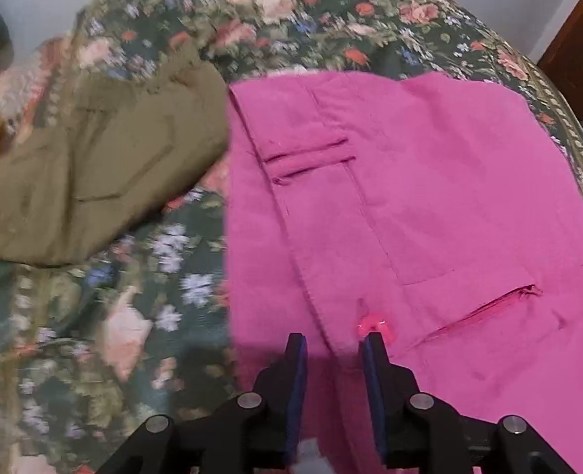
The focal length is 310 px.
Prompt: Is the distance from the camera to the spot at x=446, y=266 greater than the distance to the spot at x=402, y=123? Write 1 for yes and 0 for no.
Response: 0

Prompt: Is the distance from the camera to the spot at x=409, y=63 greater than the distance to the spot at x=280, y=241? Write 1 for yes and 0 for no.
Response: 1

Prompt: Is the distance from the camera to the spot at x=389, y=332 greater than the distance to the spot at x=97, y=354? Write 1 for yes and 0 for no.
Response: 0

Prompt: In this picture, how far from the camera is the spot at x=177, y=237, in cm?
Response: 17.1 centimetres

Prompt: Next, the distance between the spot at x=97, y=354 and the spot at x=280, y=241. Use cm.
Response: 13.4 centimetres

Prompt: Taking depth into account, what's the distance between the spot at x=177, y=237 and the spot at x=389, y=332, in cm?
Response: 12.6 centimetres

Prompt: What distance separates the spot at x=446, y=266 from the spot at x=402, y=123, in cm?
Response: 10.1 centimetres

